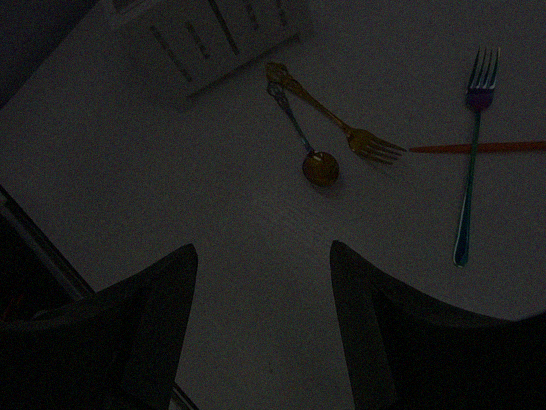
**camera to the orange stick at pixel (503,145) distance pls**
Seen from the camera, the orange stick at pixel (503,145) lies at a depth of 30.0 centimetres.

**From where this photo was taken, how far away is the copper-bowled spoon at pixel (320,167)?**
The copper-bowled spoon at pixel (320,167) has a depth from the camera of 32.5 centimetres.

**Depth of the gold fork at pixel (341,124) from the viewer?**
The z-distance from the camera to the gold fork at pixel (341,124) is 35.2 centimetres.

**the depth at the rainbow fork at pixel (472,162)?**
The rainbow fork at pixel (472,162) appears at a camera distance of 30.2 centimetres.

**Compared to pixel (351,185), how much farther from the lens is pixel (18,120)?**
Along the depth axis, pixel (18,120) lies beyond pixel (351,185) by 17.4 centimetres.

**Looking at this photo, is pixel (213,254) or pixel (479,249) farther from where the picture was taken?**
Of pixel (213,254) and pixel (479,249), the one sitting further away is pixel (213,254).

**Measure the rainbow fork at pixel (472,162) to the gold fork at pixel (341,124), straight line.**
The Euclidean distance from the rainbow fork at pixel (472,162) to the gold fork at pixel (341,124) measures 12.8 centimetres.

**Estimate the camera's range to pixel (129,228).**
Looking through the camera, pixel (129,228) is about 38.5 centimetres away.

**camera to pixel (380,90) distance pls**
Measured from the camera, pixel (380,90) is 35.7 centimetres away.

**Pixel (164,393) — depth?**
The distance from the camera to pixel (164,393) is 10.5 centimetres.

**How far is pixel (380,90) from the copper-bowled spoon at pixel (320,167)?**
The 3D distance between pixel (380,90) and the copper-bowled spoon at pixel (320,167) comes to 11.5 centimetres.

